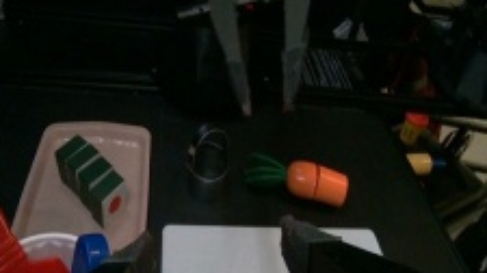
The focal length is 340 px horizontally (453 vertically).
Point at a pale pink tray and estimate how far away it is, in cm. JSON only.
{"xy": [46, 204], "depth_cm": 40.6}
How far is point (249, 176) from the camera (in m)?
0.452
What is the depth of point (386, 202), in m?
0.478
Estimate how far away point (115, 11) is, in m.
0.662
